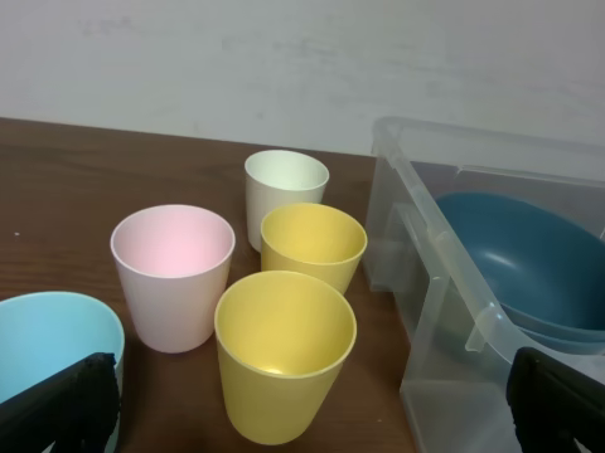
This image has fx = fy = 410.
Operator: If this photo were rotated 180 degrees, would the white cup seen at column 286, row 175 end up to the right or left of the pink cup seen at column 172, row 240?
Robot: left
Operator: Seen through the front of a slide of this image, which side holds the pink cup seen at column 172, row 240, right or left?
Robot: left
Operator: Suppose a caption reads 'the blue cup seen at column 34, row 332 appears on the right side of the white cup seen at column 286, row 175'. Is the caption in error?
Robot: yes
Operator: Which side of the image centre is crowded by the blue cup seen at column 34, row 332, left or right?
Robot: left
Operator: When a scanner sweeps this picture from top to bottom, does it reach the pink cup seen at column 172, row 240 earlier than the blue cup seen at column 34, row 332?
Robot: yes
